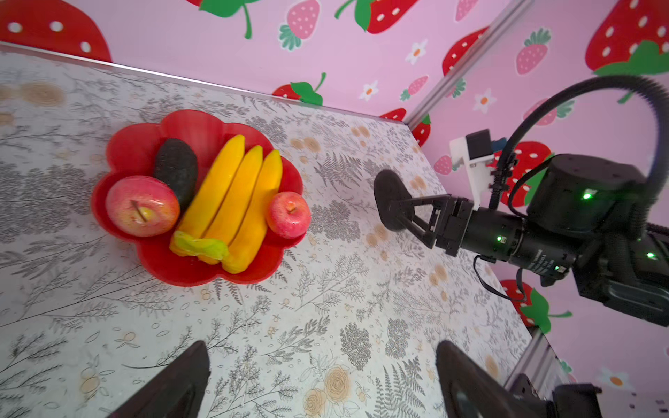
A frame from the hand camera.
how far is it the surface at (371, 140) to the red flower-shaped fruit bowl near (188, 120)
Around 47.3 cm.
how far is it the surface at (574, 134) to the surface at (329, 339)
Around 73.3 cm.
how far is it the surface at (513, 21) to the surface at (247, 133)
Around 77.3 cm.
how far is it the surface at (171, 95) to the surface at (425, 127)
Around 79.6 cm.
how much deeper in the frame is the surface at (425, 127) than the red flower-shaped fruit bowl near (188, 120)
Roughly 52.8 cm farther from the camera.
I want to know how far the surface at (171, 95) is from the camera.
Looks like 40.2 cm.
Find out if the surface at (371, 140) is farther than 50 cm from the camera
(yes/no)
Yes.
